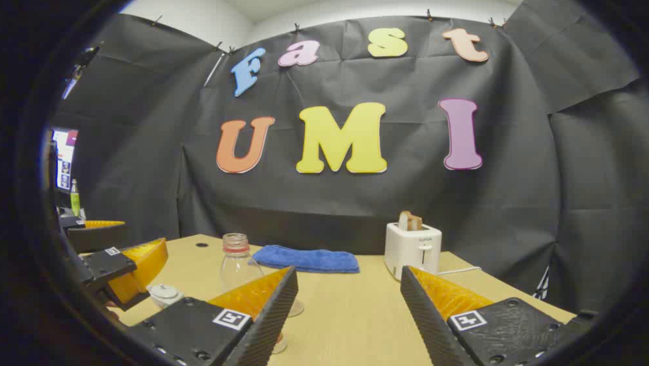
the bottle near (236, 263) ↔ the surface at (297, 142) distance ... 72 cm.
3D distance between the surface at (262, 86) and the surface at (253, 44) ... 52 cm.
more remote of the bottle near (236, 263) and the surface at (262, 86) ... The surface at (262, 86).
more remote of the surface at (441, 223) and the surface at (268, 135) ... The surface at (268, 135).
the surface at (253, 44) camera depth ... 109 cm.
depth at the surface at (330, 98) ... 84 cm.
